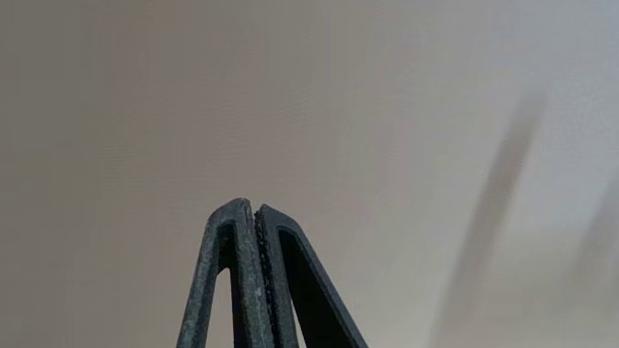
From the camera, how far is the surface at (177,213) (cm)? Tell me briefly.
The camera is 57.9 cm from the surface at (177,213).
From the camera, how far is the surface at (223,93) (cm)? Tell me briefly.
The camera is 51.6 cm from the surface at (223,93).
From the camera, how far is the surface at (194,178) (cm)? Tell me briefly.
The camera is 56.0 cm from the surface at (194,178).
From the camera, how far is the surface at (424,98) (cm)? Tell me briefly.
The camera is 54.2 cm from the surface at (424,98).
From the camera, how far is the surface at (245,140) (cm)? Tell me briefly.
The camera is 54.3 cm from the surface at (245,140).
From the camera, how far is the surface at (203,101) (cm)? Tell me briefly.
The camera is 51.8 cm from the surface at (203,101).
